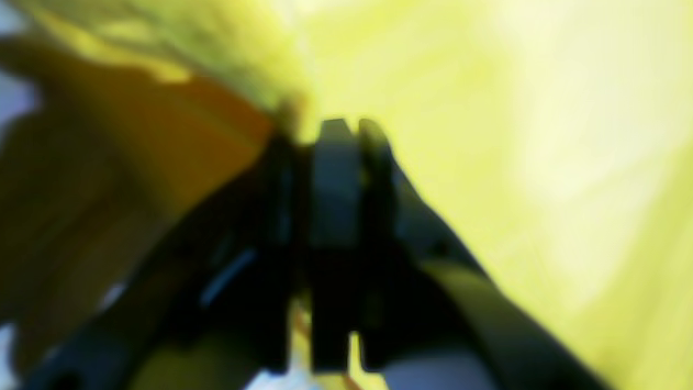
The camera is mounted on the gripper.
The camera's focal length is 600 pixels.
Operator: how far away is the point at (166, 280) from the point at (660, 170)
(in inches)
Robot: 14.7in
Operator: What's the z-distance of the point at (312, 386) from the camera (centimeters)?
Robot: I'd estimate 18.5cm.
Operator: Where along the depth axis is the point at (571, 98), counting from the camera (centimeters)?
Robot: It's 27.9cm away.
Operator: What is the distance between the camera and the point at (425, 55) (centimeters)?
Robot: Approximately 20.1cm.
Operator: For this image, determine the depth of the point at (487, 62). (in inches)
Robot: The point at (487, 62) sits about 8.9in away.
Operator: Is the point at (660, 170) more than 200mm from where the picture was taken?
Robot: yes
